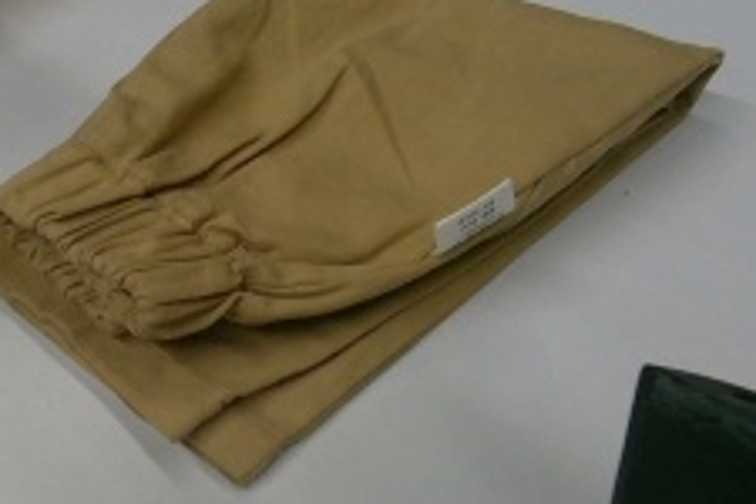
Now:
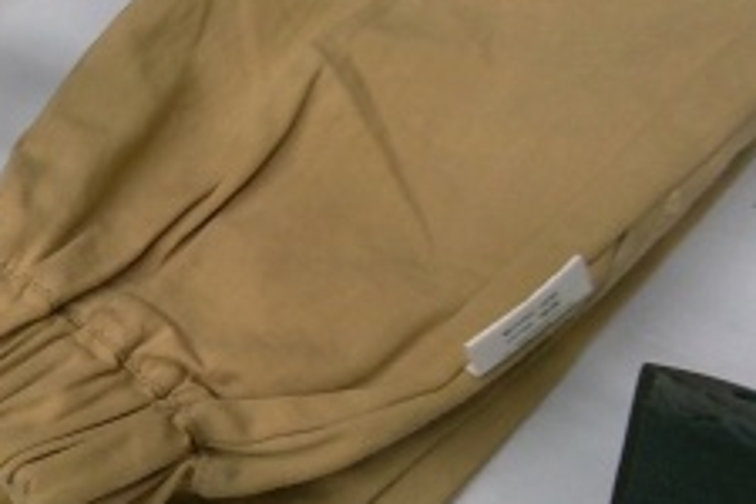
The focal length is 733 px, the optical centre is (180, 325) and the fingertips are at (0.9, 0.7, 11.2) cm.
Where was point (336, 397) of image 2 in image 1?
[342, 267]
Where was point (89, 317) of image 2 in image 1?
[170, 201]
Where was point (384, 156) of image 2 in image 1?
[386, 129]
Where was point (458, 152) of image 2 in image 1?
[437, 133]
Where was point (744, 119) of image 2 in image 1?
[618, 122]
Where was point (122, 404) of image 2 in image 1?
[196, 252]
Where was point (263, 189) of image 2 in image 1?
[298, 141]
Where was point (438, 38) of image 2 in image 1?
[431, 59]
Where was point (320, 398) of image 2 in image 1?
[331, 267]
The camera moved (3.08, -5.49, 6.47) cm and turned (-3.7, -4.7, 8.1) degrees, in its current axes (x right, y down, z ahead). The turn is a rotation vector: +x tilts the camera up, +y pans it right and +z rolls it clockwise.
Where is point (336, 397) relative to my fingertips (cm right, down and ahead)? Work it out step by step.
Match in image 1: (342, 267)
Lens distortion: small
Without the rotation = (342, 267) rotated by (3.7, 4.7, -8.1) degrees = (394, 190)
Disparity in y = 190 − 397 = -207 px
Pixels from centre = 190 − 325 = -135 px
Depth = (focal length × move down − pixels from centre × move ahead) ÷ disparity = (733 × (-5.49) − (-135) × 6.47) ÷ (-207) = (-4024.17 − (-873.45)) ÷ (-207) = -3150.72 ÷ (-207) = 15.2 cm
Right of the camera = (x − centre x) × depth ÷ focal length = (336 − 180) × 15.2 ÷ 733 = 3.2 cm
Down from the camera = (y − centre y) × depth ÷ focal length = (397 − 325) × 15.2 ÷ 733 = 1.5 cm
Offset = (right, down, depth) − fingertips = (3.2, 1.5, 15.2) − (0.9, 0.7, 11.2) = (2.3, 0.8, 4.0) cm
Between the fingers? no
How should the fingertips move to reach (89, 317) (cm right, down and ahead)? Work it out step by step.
Match in image 1: (170, 201)
Lens distortion: small
Without the rotation = (170, 201) rotated by (3.7, 4.7, -8.1) degrees = (209, 150)
Disparity in y = 150 − 317 = -167 px
Pixels from centre = 150 − 325 = -175 px
Depth = (focal length × move down − pixels from centre × move ahead) ÷ disparity = (733 × (-5.49) − (-175) × 6.47) ÷ (-167) = (-4024.17 − (-1132.25)) ÷ (-167) = -2891.92 ÷ (-167) = 17.3 cm
Right of the camera = (x − centre x) × depth ÷ focal length = (89 − 180) × 17.3 ÷ 733 = -2.1 cm
Down from the camera = (y − centre y) × depth ÷ focal length = (317 − 325) × 17.3 ÷ 733 = -0.2 cm
Offset = (right, down, depth) − fingertips = (-2.1, -0.2, 17.3) − (0.9, 0.7, 11.2) = (-3.0, -0.9, 6.1) cm
Between the fingers? no
